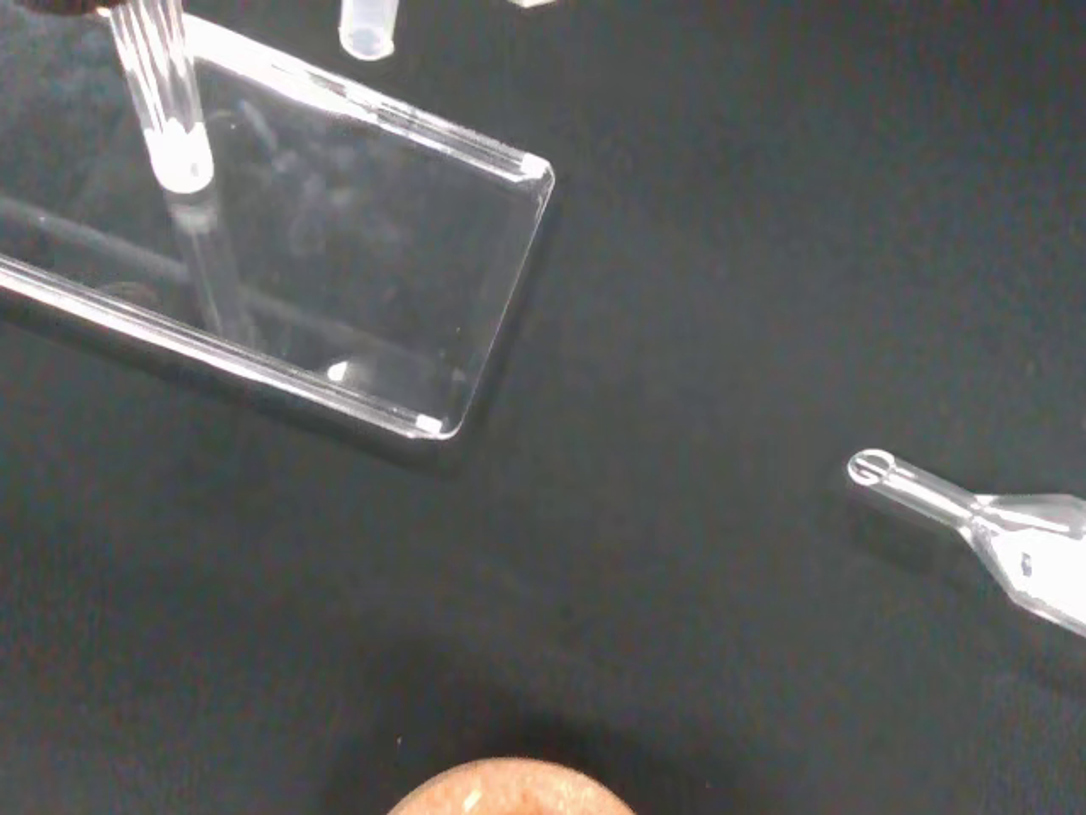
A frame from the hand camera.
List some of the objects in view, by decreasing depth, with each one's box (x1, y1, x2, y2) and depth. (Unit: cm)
clear glass tube: [847, 450, 1086, 637], 31.4 cm
clear plastic tray: [0, 0, 553, 440], 30.6 cm
clear glass tube: [102, 0, 214, 194], 24.7 cm

